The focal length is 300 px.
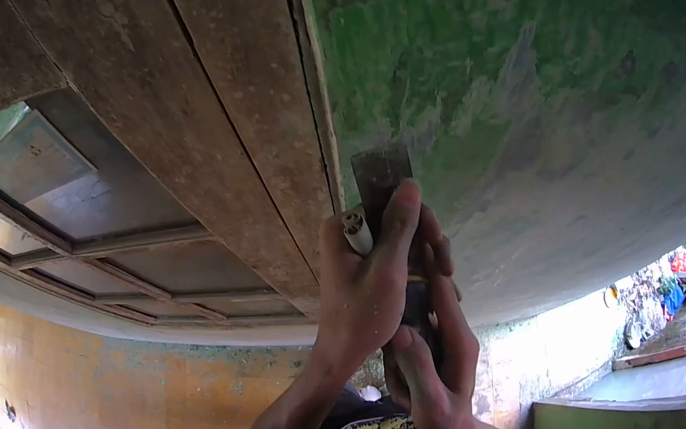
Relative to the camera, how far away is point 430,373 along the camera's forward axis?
0.168m

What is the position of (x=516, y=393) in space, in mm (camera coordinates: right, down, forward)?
(1100, 1053, 1340)

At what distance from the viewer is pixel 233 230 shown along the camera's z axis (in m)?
0.284

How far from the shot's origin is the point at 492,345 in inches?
59.94

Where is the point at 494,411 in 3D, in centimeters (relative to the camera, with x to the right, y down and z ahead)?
(94.1, 113.5, 130.9)

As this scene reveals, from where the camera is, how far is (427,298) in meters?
0.187

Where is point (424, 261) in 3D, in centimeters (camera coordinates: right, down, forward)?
(5.4, 3.0, 18.9)

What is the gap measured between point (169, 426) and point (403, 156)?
6.926 feet

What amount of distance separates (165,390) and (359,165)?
210.5 cm

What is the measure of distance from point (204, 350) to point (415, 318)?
184.4cm

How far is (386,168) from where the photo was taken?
0.185m

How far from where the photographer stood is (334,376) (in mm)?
177

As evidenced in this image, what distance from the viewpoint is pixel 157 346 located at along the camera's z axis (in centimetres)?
160.8

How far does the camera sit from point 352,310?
16.5 cm

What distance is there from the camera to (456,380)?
16.7 centimetres

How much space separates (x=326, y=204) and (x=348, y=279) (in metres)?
0.089
